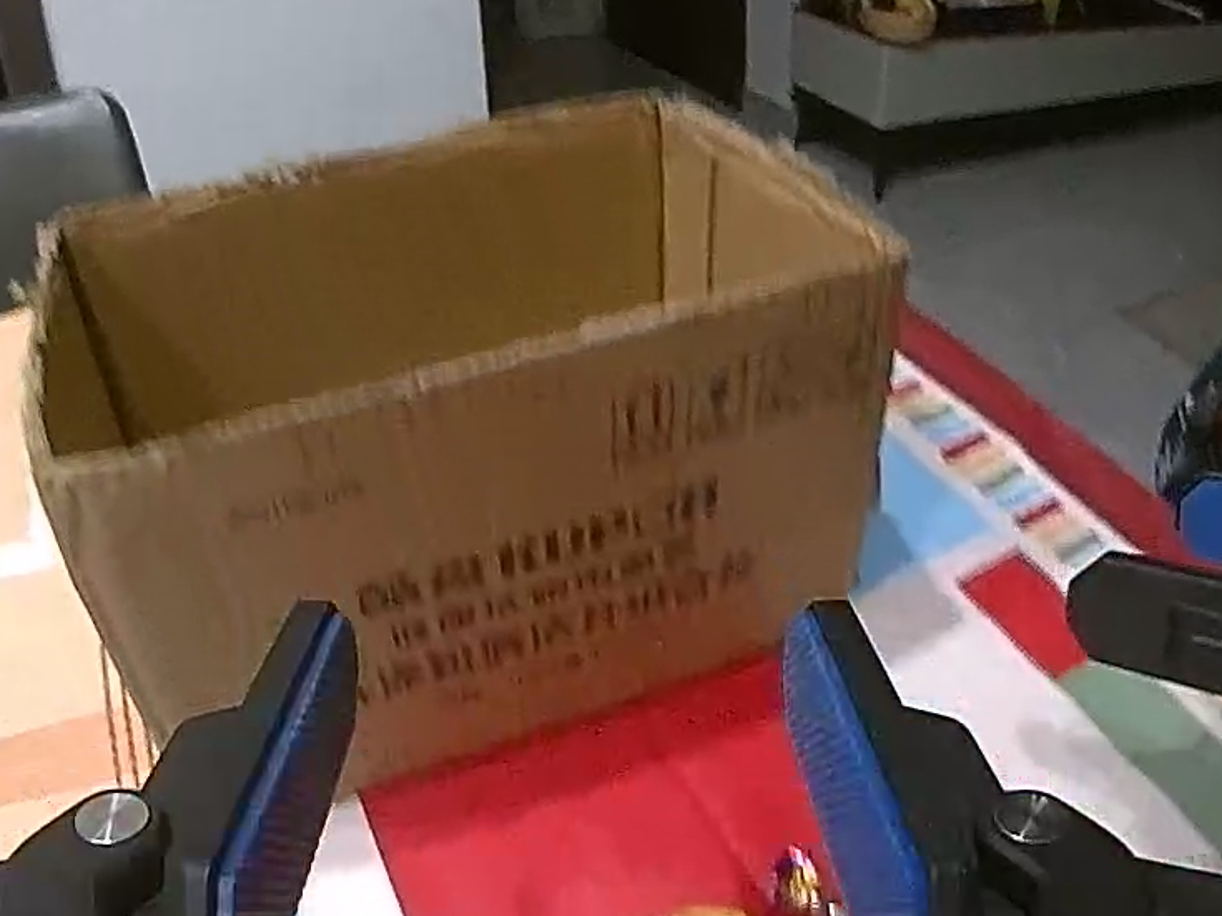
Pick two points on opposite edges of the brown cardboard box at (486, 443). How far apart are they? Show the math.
Actual size: about 20.1 cm
Edges: (421, 144), (547, 723)
Apparent size = sqrt((547 - 421)^2 + (723 - 144)^2) = 593 px
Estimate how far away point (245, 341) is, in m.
0.360
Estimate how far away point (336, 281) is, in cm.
36.3
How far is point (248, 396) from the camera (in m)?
0.372
